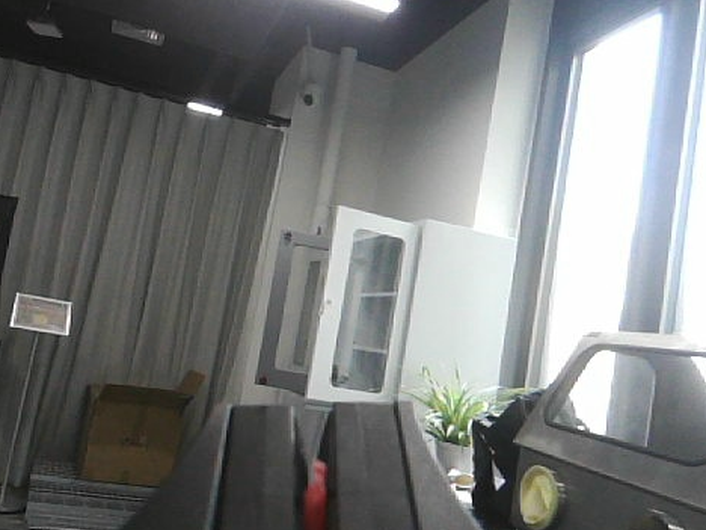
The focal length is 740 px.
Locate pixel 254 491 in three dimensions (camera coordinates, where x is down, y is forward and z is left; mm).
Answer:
(27, 90, 12)

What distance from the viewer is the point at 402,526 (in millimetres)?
84

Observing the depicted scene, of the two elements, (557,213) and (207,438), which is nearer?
(207,438)

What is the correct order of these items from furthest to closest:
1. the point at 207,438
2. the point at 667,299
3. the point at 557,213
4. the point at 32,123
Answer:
the point at 32,123 → the point at 557,213 → the point at 667,299 → the point at 207,438

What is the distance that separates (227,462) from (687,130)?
308.3 cm

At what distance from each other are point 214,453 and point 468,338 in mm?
3042

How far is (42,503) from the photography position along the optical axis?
3.636 meters

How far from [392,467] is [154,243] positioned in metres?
4.729

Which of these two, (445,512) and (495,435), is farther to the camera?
(495,435)

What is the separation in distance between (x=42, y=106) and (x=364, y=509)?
4899 mm

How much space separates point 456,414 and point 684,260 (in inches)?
40.06

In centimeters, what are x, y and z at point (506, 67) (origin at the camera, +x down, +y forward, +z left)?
(-98.5, 376.7, -75.8)

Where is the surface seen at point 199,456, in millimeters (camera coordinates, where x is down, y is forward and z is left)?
(26, 99, 20)

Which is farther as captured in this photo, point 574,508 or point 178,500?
point 574,508

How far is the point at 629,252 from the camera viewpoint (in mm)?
2937

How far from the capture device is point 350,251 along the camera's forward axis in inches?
115.21

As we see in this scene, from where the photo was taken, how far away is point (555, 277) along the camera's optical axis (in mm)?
3596

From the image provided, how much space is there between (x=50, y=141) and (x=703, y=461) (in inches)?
160.69

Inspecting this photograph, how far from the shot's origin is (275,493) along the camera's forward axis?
0.090 meters

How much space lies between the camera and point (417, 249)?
3054mm

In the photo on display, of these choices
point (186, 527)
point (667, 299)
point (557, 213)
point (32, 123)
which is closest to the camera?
point (186, 527)

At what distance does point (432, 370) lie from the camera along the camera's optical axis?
3.020 metres

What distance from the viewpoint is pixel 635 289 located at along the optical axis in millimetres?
2894
